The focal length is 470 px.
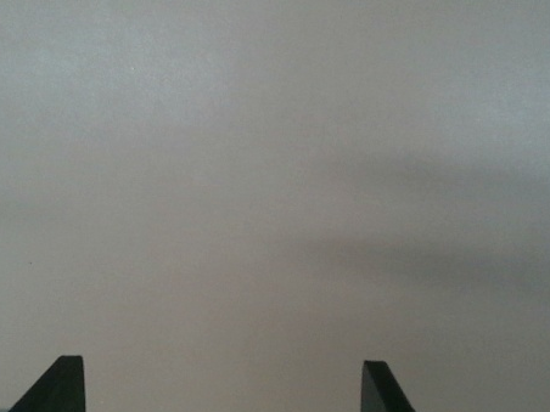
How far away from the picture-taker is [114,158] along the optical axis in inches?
20.48

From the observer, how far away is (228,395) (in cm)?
57.2

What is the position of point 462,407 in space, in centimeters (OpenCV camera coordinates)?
(22.5, 24.3, 57.2)

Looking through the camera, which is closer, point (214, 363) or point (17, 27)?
point (17, 27)

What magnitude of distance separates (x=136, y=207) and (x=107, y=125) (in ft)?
0.315

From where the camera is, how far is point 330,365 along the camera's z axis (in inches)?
22.19

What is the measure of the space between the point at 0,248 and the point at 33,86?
0.194 m

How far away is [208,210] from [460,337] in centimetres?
32.7

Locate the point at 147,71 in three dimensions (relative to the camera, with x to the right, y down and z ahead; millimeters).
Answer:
(-137, -146, 502)

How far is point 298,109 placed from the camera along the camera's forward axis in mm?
510

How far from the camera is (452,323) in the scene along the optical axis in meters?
0.553

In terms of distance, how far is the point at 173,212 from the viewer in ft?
1.742

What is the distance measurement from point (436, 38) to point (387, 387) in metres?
0.448

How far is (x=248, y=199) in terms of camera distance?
528 millimetres

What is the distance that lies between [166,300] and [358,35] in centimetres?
36.5

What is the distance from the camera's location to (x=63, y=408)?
13.4 cm

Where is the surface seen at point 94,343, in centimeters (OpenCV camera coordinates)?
(-22.0, 16.8, 56.2)

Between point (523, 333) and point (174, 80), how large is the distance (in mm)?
489

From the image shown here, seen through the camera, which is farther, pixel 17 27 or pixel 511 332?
pixel 511 332

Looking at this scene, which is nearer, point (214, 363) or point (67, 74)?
point (67, 74)

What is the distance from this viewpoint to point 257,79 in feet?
1.652
